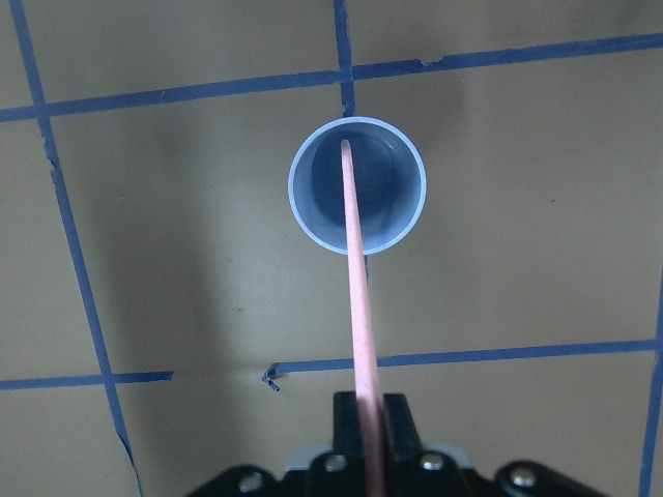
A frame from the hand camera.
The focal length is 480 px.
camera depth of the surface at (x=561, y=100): 352 millimeters
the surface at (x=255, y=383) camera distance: 433 millimeters
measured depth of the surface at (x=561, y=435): 430 millimeters
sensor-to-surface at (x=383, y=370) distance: 421 millimeters
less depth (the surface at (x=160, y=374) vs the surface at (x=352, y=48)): the surface at (x=352, y=48)
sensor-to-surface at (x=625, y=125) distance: 354 millimeters
